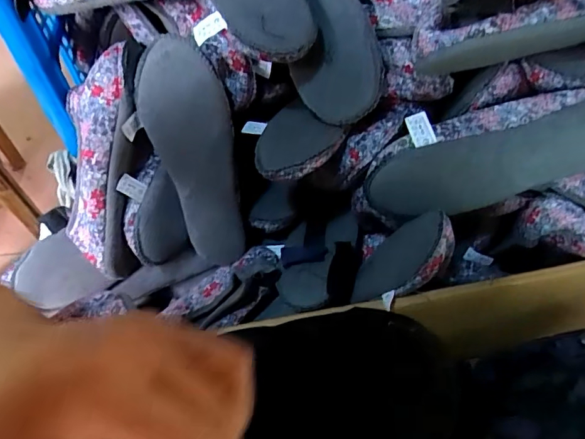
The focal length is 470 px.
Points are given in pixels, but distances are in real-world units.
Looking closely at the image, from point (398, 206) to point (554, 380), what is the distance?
1.318ft

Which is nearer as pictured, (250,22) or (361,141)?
(250,22)

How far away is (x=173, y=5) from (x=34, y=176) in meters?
0.599

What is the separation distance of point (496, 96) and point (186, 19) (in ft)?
1.061

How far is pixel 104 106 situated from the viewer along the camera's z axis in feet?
1.559

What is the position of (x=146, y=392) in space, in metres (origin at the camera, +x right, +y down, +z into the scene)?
(-0.051, 0.061, 0.166)

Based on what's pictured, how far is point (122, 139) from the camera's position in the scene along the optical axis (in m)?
0.479

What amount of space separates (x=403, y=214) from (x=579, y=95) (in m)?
0.192

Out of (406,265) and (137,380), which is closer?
(137,380)

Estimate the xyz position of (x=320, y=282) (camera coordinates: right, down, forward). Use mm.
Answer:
(32, 72, 540)

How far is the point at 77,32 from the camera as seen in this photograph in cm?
55.0

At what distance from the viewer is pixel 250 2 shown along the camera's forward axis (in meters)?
0.424

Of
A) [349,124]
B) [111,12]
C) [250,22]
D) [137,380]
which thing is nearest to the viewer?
[137,380]

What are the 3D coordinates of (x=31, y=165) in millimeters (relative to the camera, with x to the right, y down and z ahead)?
(-533, -110, 961)

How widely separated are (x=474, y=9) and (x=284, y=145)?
0.214 metres

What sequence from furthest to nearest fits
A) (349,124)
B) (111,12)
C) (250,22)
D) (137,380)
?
(111,12) → (349,124) → (250,22) → (137,380)

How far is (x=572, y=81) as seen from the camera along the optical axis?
0.451m

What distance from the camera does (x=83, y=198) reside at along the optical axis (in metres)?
0.499

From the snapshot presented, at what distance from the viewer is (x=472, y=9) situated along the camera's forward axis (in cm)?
42.8

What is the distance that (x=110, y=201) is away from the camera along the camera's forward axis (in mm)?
495

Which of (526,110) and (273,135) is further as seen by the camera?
(273,135)

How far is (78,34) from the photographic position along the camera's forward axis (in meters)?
0.551

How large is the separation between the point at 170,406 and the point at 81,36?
52.0 centimetres
